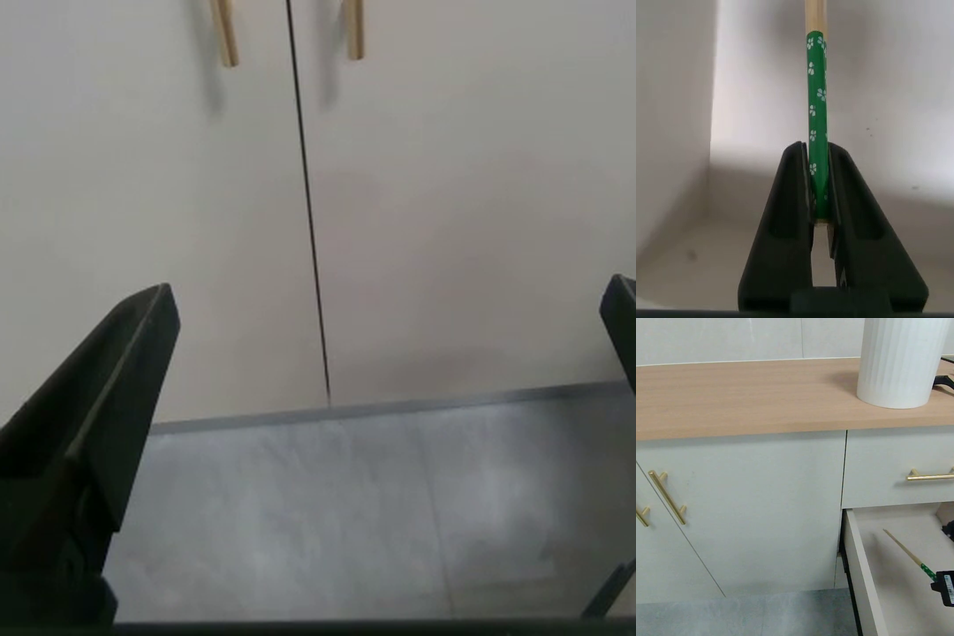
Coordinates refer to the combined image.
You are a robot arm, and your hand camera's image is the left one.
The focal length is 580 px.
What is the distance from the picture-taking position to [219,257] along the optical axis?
48.7 cm

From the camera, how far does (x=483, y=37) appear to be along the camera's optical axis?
14.21 inches

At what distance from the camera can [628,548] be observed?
665 millimetres

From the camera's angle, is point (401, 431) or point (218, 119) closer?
point (218, 119)

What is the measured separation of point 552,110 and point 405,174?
113 millimetres

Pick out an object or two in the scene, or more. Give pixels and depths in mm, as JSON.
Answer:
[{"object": "cupboard doors", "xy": [495, 195], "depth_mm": 458}]

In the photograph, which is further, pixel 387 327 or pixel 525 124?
pixel 387 327

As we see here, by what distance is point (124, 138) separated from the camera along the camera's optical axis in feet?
1.31

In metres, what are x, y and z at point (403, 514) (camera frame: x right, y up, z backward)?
(0.108, -0.246, -0.712)

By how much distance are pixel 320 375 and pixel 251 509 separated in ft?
0.72

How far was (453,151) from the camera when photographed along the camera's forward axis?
42.4 cm

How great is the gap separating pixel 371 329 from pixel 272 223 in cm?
16.9

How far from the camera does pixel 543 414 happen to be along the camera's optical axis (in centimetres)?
79.9

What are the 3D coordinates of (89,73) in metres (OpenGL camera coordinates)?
(-0.141, 0.151, -0.363)

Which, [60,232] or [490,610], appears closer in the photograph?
[60,232]

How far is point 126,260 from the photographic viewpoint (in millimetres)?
482

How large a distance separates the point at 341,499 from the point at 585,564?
0.987ft

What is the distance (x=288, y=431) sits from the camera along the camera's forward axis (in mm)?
802
